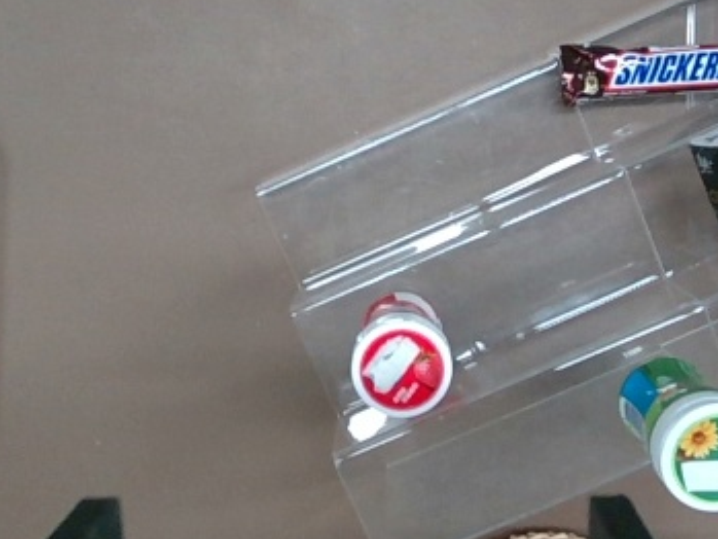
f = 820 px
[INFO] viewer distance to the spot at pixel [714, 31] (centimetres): 54.5
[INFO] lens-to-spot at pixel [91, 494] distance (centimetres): 62.8
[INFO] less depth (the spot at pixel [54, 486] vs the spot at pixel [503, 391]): spot at pixel [503, 391]
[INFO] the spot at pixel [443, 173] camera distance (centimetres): 56.8
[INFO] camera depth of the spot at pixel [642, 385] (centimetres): 38.5
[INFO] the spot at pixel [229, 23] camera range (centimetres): 56.5
